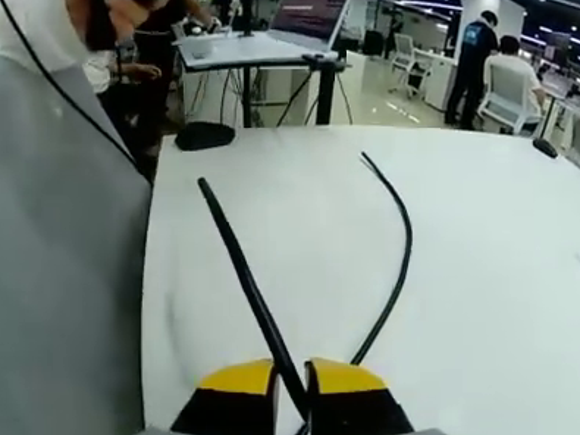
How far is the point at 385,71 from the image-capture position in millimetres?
4285

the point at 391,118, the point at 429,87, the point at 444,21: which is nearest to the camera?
the point at 391,118

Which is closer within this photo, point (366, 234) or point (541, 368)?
point (541, 368)

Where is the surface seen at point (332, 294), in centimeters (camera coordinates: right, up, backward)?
(3.7, -6.7, -26.2)

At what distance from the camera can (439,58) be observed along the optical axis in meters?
3.34

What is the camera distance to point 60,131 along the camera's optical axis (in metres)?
0.23

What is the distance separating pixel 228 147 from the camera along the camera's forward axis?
1.607ft

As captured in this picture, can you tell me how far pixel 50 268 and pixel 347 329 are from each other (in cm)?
23.6

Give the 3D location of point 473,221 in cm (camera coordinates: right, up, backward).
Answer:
(25.0, -0.4, -37.1)

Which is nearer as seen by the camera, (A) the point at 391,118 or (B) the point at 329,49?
(B) the point at 329,49

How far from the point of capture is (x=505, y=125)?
6.747 ft

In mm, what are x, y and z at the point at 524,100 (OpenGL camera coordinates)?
(1831, 934, -1785)

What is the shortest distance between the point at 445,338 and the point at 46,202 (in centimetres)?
35.2

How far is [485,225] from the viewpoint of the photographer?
1.195ft

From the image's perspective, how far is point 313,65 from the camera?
485 mm

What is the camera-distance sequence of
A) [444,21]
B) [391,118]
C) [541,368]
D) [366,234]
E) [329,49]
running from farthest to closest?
[444,21] > [391,118] > [329,49] > [366,234] > [541,368]

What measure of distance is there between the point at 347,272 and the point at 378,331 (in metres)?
0.07

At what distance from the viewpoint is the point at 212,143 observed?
483 mm

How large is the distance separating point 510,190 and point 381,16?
5.56m

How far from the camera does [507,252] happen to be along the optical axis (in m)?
0.32

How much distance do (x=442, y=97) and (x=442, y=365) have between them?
4083 mm

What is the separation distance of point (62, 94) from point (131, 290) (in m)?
0.21

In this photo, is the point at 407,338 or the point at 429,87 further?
the point at 429,87
